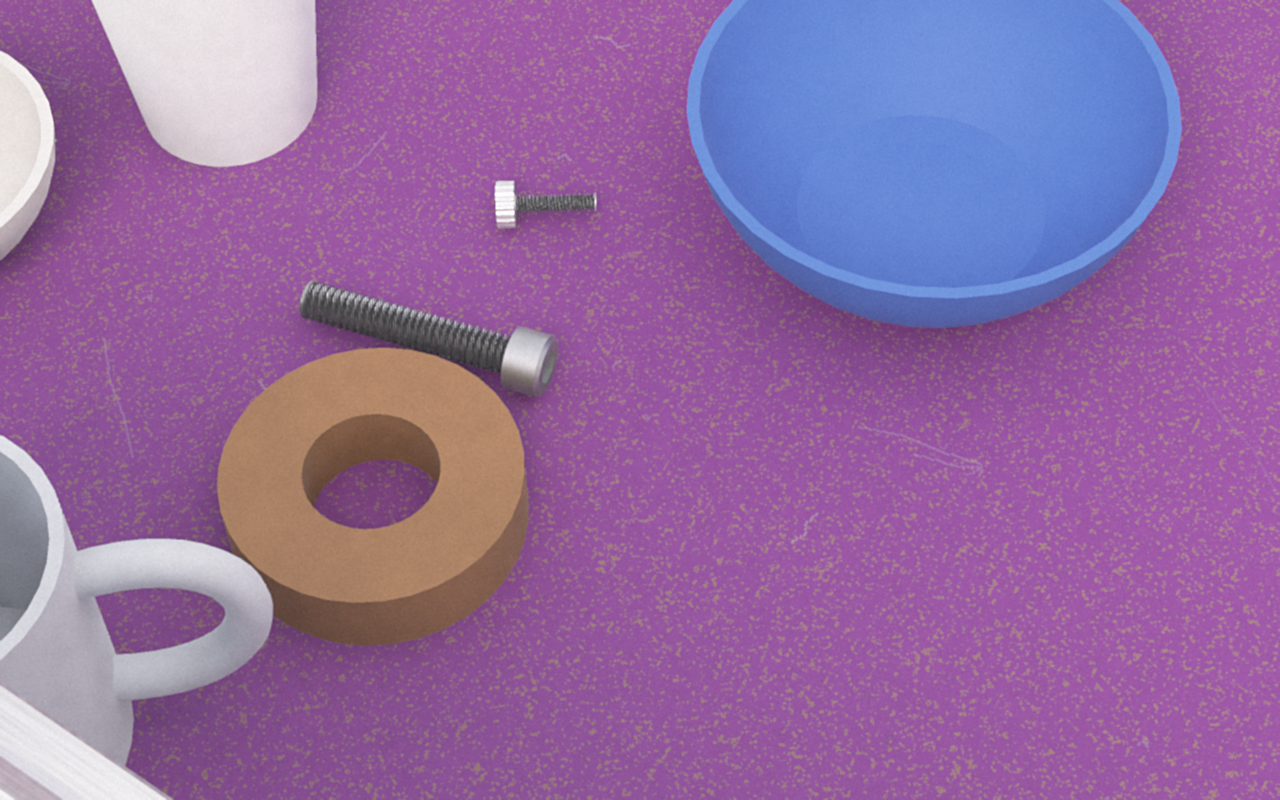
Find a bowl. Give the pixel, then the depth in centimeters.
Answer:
(934,147), 64.6 centimeters

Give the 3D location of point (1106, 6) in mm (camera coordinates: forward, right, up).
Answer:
(621, 116, 98)

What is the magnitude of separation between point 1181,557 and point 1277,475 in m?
0.03

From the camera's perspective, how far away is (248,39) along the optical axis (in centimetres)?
61.1

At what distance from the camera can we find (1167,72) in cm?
60.6

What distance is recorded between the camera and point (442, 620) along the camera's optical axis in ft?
1.85

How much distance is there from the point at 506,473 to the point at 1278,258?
20.7 cm

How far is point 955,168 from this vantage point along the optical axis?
2.104ft

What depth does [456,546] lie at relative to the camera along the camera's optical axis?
559 millimetres

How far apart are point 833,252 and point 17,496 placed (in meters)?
0.21

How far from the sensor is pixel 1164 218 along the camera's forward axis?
0.64 metres

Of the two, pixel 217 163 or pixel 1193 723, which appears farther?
pixel 217 163

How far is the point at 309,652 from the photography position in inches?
22.26

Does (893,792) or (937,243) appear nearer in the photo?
(893,792)

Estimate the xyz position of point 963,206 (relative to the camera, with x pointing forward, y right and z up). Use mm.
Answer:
(634, 82, 49)

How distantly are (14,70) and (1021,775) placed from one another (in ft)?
1.00

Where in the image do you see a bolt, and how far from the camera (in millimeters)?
(535, 203), 632 millimeters

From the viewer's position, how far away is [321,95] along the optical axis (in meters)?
0.67

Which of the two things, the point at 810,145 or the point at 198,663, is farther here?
the point at 810,145
